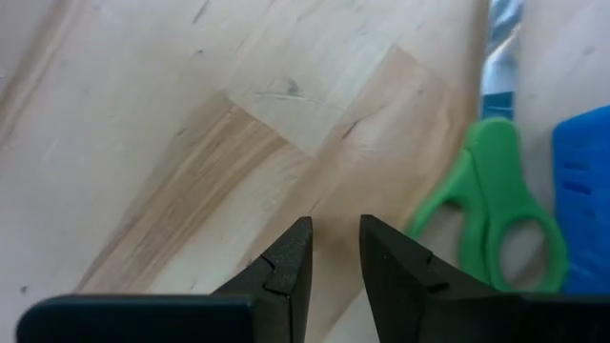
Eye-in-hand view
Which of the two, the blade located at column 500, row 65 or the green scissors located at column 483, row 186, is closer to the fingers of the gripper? The green scissors
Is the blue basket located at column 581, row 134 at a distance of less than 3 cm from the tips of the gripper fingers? No
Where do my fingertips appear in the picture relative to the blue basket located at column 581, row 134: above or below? Below
